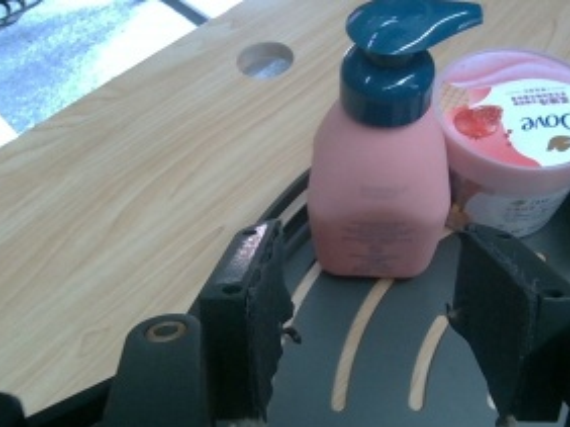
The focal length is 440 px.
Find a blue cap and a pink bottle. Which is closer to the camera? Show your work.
Blue cap: pixel (395, 27), depth ≈ 15.6 cm
Pink bottle: pixel (376, 187), depth ≈ 19.1 cm
Depths: 15.6 < 19.1
Closer to the camera: blue cap
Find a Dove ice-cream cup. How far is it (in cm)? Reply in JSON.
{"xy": [522, 110], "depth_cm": 23.7}
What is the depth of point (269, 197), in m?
0.303
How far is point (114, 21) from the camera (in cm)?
147.1
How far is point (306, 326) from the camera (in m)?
0.253
